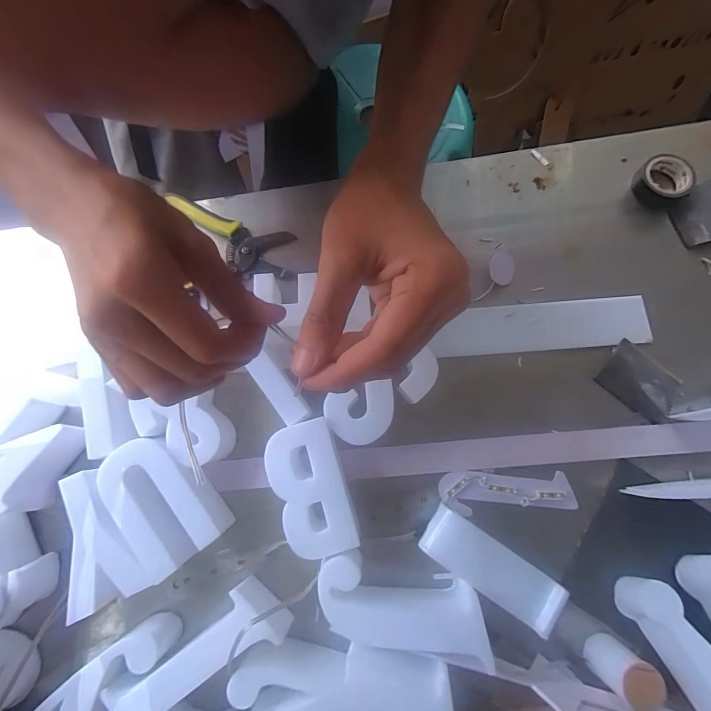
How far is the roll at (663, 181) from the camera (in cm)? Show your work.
Edge pixels: (631, 181), (696, 181)
True span ≈ 7.2 cm
Span in pixels = 696 − 631 = 65 px
Focal length ≈ 370 px
Distance from the camera = focal length × true span / span in pixels = 370 × 7.2 / 65 = 41.0 cm
